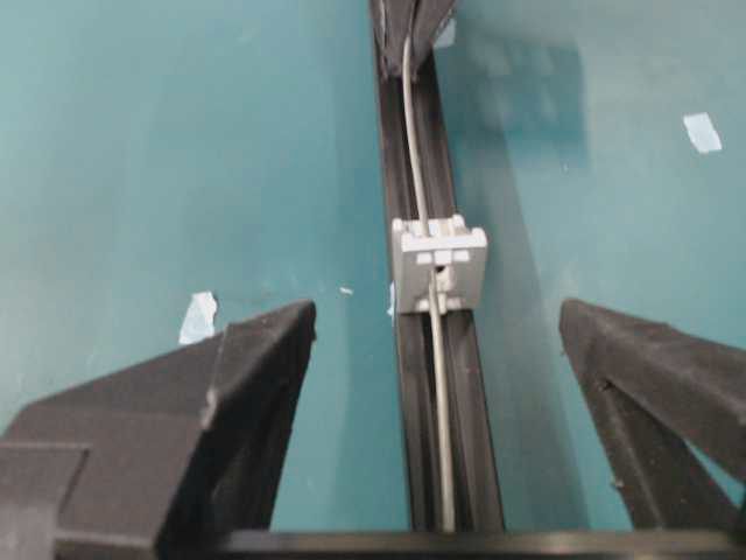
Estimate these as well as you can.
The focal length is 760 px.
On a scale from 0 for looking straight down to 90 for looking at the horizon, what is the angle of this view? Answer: 35 degrees
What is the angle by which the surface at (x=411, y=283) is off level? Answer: 88 degrees
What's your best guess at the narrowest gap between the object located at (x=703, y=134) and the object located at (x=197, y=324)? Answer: 18 cm
